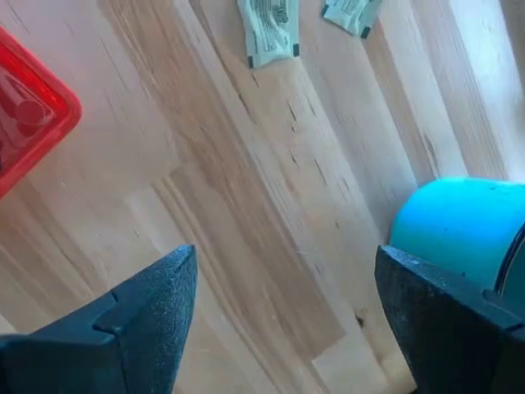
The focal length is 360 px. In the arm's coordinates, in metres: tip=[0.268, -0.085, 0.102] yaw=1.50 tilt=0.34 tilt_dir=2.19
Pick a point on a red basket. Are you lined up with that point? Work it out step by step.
Red basket: at (31, 104)
Going straight down, the gripper lands at: (224, 201)
Error right in the picture ≈ -0.101 m
Error up in the picture ≈ 0.055 m
Picture right, in the arm's axes = (cos(yaw), sin(yaw)) = (cos(1.50), sin(1.50)) = (0.071, 0.997)
Picture up, in the arm's axes = (-sin(yaw), cos(yaw)) = (-0.997, 0.071)
Move = error right · picture right + error up · picture up = -0.101 · (0.071, 0.997) + 0.055 · (-0.997, 0.071) = (-0.062, -0.097) m
Target = tip + move = (0.268, -0.085) + (-0.062, -0.097) = (0.206, -0.182) m
Distance to move = √((-0.062)² + (-0.097)²) = 0.115 m
Lined up (within 0.02 m)? 0.115 ≥ 0.02, so no
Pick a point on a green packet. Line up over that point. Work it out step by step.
Green packet: at (269, 15)
Going straight down, the gripper lands at: (224, 201)
Error right in the picture ≈ 0.023 m
Error up in the picture ≈ 0.107 m
Picture right, in the arm's axes = (cos(yaw), sin(yaw)) = (cos(1.50), sin(1.50)) = (0.071, 0.997)
Picture up, in the arm's axes = (-sin(yaw), cos(yaw)) = (-0.997, 0.071)
Move = error right · picture right + error up · picture up = 0.023 · (0.071, 0.997) + 0.107 · (-0.997, 0.071) = (-0.105, 0.031) m
Target = tip + move = (0.268, -0.085) + (-0.105, 0.031) = (0.163, -0.054) m
Distance to move = √((-0.105)² + 0.031²) = 0.109 m
Lined up before moving (within 0.02 m)? 0.109 ≥ 0.02, so no
